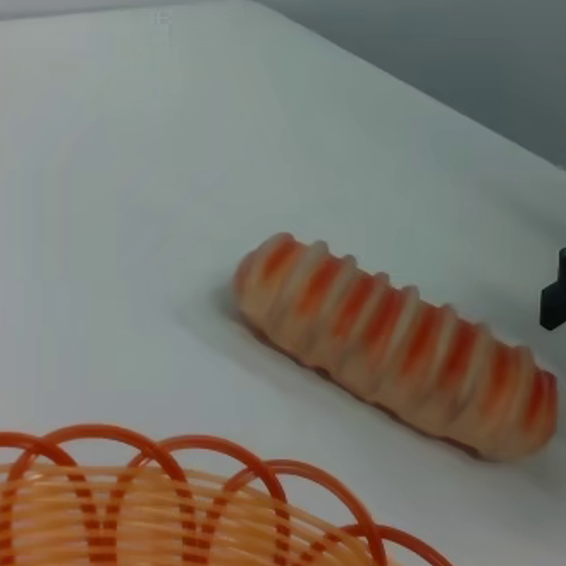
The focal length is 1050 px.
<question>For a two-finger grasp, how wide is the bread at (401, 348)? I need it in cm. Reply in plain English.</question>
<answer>Somewhere near 5.1 centimeters.</answer>
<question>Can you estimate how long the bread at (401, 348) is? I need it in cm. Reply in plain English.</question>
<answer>I'd say 14.2 centimeters.</answer>
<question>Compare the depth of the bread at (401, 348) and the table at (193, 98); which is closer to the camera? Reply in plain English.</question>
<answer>The bread, it seems.</answer>
